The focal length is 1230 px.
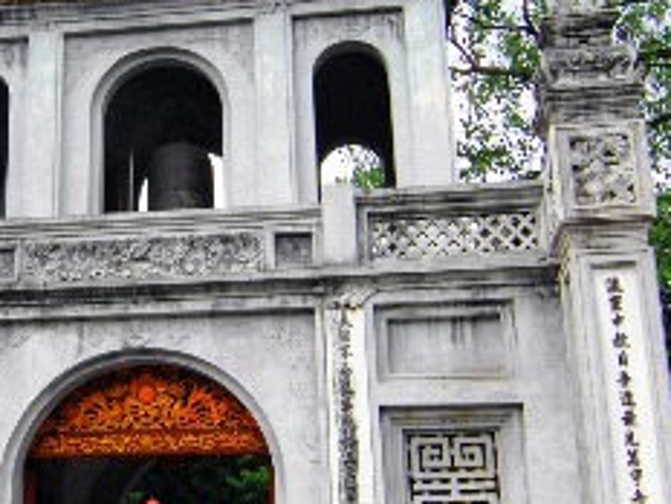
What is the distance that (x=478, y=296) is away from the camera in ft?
29.0

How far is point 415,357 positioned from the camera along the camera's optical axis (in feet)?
28.9

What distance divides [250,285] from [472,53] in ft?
30.8

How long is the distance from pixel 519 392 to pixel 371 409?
39.7 inches

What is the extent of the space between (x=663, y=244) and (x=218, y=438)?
7699 millimetres

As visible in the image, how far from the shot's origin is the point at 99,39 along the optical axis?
11.0m

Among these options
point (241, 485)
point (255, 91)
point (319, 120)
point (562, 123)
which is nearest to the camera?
point (562, 123)

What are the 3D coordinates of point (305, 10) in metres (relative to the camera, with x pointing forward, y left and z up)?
(11.02, 0.29, 2.14)

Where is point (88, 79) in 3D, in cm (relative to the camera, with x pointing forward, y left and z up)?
(1084, 221, 154)

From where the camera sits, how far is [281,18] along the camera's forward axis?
1093 cm

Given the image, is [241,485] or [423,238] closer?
[423,238]

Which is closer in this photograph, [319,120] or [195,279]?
[195,279]

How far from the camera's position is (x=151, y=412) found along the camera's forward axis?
8971 millimetres

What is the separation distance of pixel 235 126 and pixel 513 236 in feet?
9.48

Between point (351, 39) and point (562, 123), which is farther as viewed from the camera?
point (351, 39)

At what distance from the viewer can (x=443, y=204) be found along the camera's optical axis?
29.8ft

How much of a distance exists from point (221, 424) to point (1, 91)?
15.3ft

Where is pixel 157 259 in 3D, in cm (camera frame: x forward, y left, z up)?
(902, 133, -5)

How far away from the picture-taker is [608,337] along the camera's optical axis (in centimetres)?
809

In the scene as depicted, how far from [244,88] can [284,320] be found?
108 inches

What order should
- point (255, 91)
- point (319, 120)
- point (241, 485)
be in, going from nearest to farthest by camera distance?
point (255, 91), point (319, 120), point (241, 485)

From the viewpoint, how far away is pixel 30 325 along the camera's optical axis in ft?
29.3

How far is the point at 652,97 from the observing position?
1662 centimetres
